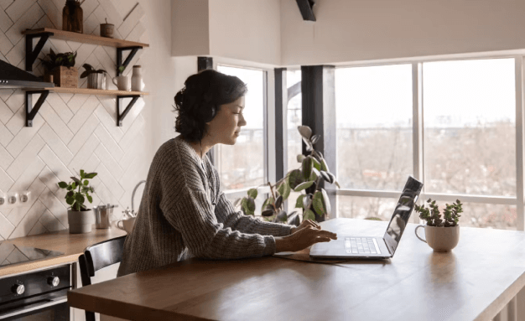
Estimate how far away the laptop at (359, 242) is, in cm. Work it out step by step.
Edge pixels: (315, 258), (421, 182)
Actual size ≈ 44.4 cm
Size in pixels = √((421 − 315)² + (258 − 182)²) = 130 px
Focal length ≈ 580 px
Depth = focal length × actual size / size in pixels = 580 × 44.4 / 130 = 198.1 cm
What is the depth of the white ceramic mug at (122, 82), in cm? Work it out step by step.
Edge pixels: (111, 81), (131, 81)
Actual size ≈ 11.1 cm
Size in pixels = 131 − 111 = 20 px
Depth = focal length × actual size / size in pixels = 580 × 11.1 / 20 = 321.9 cm
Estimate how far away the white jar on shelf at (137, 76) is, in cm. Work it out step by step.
Edge pixels: (137, 65), (138, 91)
Actual size ≈ 15.8 cm
Size in pixels = √((138 − 137)² + (91 − 65)²) = 26 px
Depth = focal length × actual size / size in pixels = 580 × 15.8 / 26 = 352.5 cm
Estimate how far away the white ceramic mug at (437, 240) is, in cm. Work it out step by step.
Edge pixels: (415, 234), (459, 235)
Actual size ≈ 15.2 cm
Size in pixels = √((459 − 415)² + (235 − 234)²) = 44 px
Depth = focal length × actual size / size in pixels = 580 × 15.2 / 44 = 200.4 cm
